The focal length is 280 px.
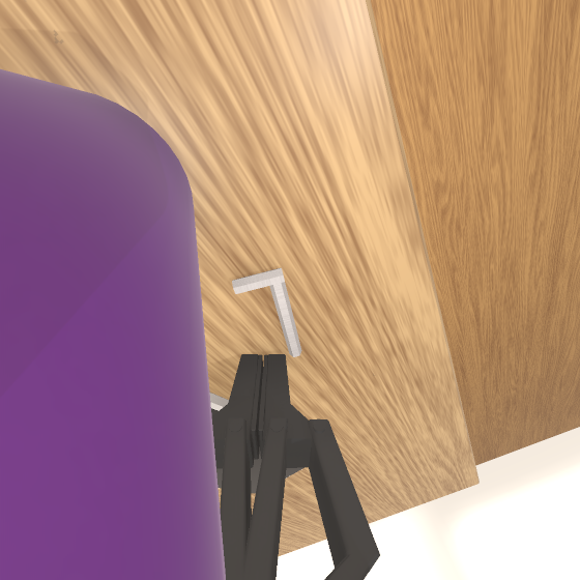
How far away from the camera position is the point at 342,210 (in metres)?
0.097

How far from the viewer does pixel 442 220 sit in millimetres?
1232

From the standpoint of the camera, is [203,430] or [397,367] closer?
[203,430]

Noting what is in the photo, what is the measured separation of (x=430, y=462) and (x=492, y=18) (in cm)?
122.5

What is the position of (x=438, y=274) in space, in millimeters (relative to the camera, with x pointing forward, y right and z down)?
(1421, 748, -76)

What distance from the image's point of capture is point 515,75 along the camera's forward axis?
3.094ft

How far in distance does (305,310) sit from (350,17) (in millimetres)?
92

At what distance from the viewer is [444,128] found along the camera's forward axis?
100.7cm

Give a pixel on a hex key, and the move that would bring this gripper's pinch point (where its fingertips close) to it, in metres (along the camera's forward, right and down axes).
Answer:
(281,302), offset (-0.027, 0.009, -0.034)

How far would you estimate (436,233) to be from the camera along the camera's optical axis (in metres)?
1.269

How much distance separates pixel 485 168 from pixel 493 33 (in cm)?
42.5

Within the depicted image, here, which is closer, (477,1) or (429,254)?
(477,1)

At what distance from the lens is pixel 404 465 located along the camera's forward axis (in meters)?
0.254

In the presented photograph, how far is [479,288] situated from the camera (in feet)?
5.024

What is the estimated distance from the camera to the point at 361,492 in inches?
10.95

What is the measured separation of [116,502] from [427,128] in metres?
1.242

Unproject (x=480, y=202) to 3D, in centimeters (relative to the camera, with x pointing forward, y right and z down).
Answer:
(121.2, 81.6, -37.6)
